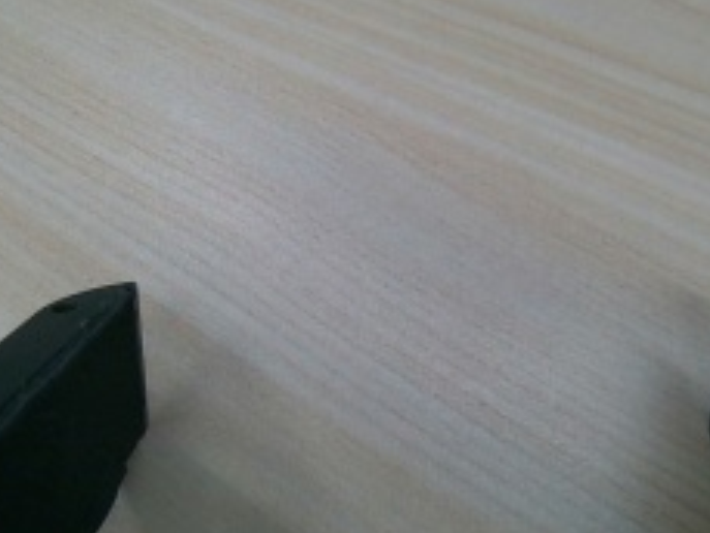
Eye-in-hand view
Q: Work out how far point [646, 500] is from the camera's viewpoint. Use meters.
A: Somewhere near 0.098 meters.
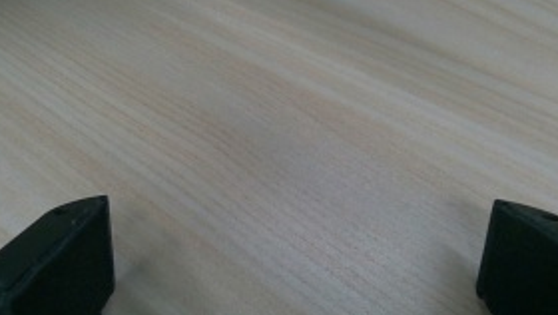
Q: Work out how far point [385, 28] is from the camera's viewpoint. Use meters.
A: Somewhere near 0.148 meters.
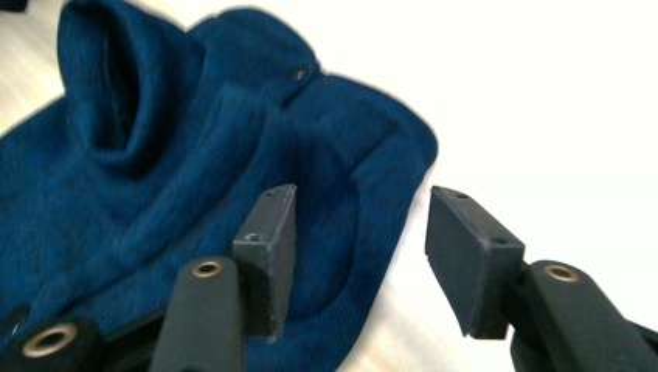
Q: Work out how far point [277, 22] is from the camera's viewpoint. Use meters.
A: Somewhere near 0.204 meters.
